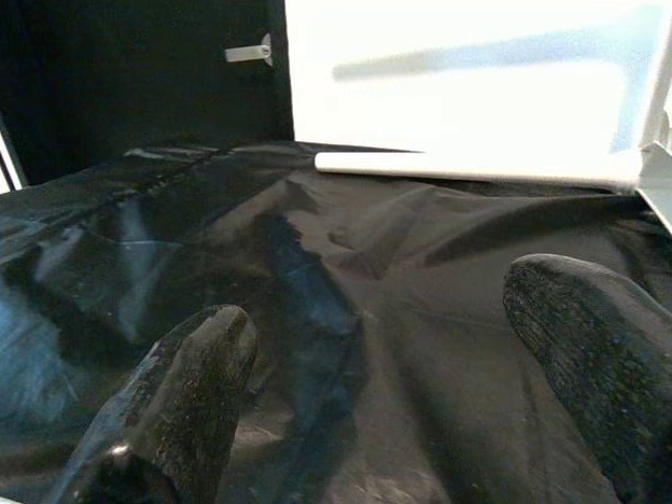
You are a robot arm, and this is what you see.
(1) Does point [391, 373] fall at a range of less than 430 mm from the camera? Return a boolean.
Solution: true
(2) Is point [494, 224] in excess of 200 mm from the lens? Return a boolean.
Solution: true
(3) Depth ordering question: point [329, 109] in front of point [186, 397] relative to the camera? Return a boolean.
Solution: false
